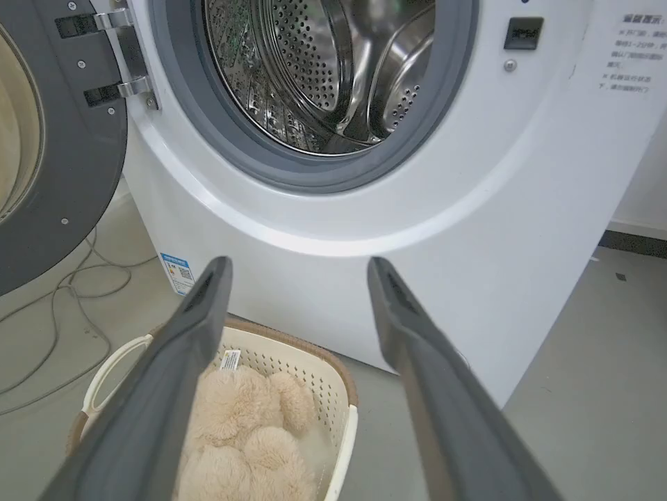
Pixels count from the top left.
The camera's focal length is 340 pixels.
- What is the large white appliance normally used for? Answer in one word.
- Washing
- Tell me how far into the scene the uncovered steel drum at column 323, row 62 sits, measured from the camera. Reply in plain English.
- The estimated depth of the uncovered steel drum at column 323, row 62 from the camera is 68.0 centimetres.
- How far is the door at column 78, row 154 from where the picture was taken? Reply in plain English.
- The door at column 78, row 154 appears at a camera distance of 37.5 centimetres.
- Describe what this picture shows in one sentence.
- Two gripper fingers reach toward an open white front-loading washing machine, with a basket holding a fluffy beige item on the floor in front of it.
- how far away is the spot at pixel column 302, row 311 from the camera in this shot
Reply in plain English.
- The camera sees the spot at pixel column 302, row 311 at a depth of 53.4 centimetres.
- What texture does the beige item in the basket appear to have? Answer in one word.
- Fluffy
